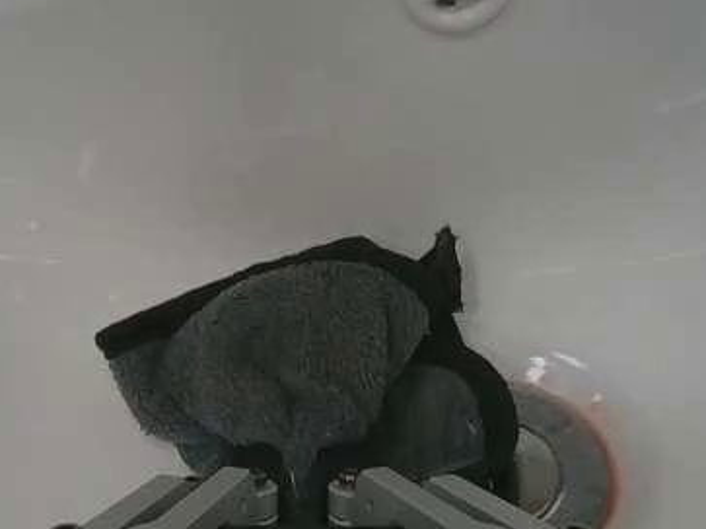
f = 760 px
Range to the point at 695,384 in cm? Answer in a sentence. The depth is 21.4 cm.
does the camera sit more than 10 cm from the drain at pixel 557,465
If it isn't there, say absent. yes
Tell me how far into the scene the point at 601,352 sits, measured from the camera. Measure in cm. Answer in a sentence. The camera is 22.0 cm from the point at 601,352.
